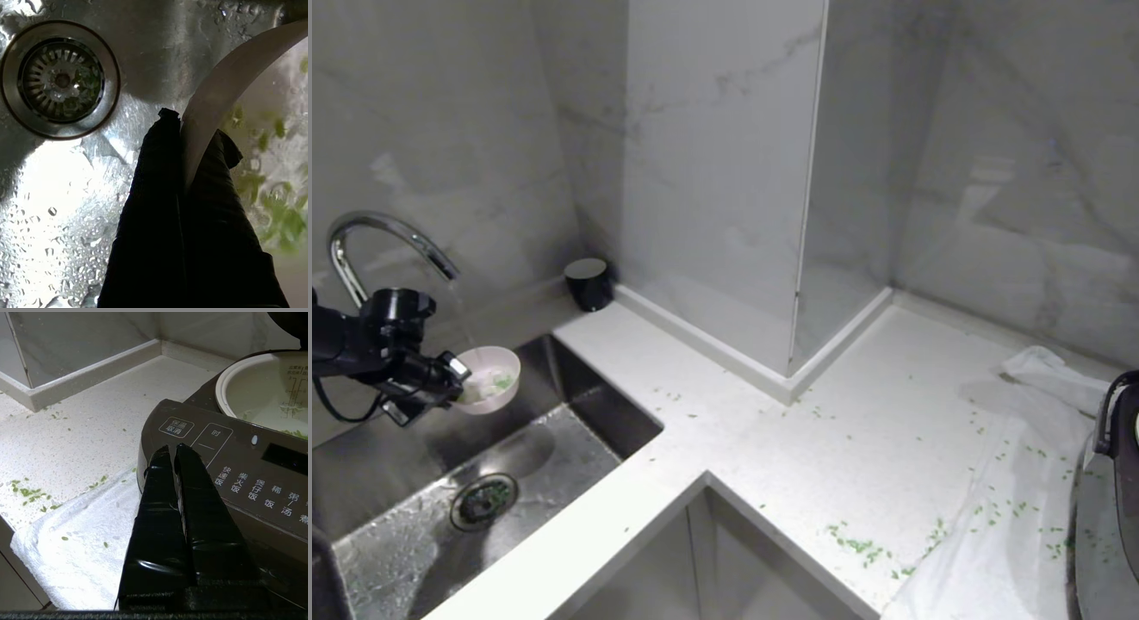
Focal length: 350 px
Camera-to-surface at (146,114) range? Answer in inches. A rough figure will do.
About 15 inches

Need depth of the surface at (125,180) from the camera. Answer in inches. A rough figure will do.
About 16 inches

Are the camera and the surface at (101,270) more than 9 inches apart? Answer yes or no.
Yes

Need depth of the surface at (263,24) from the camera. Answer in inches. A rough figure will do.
About 16 inches

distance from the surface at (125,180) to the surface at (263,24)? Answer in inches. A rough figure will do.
About 9 inches

